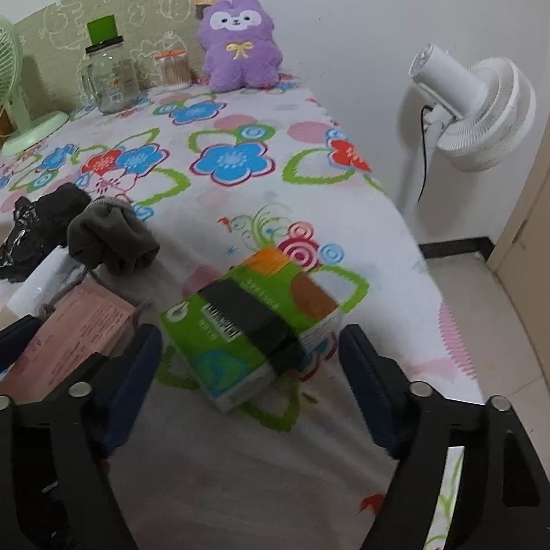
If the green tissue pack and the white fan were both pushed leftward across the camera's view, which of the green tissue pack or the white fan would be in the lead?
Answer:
the green tissue pack
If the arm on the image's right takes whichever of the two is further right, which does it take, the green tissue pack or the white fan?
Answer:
the white fan
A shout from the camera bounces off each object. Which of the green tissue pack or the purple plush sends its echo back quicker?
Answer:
the green tissue pack
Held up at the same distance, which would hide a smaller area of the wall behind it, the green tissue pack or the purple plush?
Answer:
the green tissue pack
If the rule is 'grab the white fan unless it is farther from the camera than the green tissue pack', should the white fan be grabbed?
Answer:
no
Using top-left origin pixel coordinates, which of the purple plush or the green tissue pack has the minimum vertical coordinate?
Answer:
the purple plush
